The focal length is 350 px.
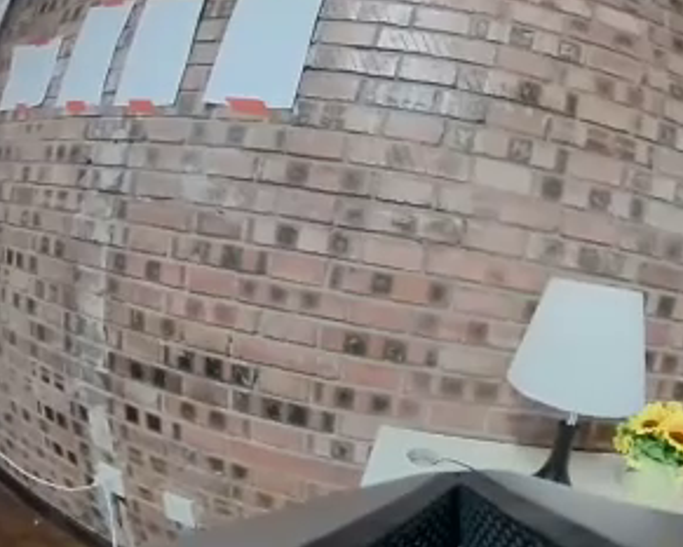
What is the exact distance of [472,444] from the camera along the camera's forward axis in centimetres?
60.9

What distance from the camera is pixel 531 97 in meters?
0.57

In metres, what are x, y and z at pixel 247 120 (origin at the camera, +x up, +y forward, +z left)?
(0.306, 0.716, 0.199)

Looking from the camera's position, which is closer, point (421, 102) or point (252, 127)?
point (421, 102)

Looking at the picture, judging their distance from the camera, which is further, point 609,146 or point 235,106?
point 235,106

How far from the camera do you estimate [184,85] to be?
75.3cm

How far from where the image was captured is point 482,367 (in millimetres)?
619

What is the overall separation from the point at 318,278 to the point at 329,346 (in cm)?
13.4

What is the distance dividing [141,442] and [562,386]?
3.133ft

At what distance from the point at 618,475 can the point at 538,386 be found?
0.35 m

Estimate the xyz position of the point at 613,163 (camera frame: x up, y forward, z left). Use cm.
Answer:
(22.6, 53.1, -50.3)

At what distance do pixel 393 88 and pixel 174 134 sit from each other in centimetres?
47.6

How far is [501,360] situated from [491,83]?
53.7 cm

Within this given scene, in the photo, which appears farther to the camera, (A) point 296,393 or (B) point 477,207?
(A) point 296,393

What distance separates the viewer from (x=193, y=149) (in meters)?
0.75

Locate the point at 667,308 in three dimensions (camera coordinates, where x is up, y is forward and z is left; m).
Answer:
(-0.065, 0.509, -0.640)

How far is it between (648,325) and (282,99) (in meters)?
0.87

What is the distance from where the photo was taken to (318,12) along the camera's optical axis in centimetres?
66.8

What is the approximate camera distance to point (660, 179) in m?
0.50

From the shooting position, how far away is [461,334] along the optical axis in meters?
0.63

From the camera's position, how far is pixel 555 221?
570 mm
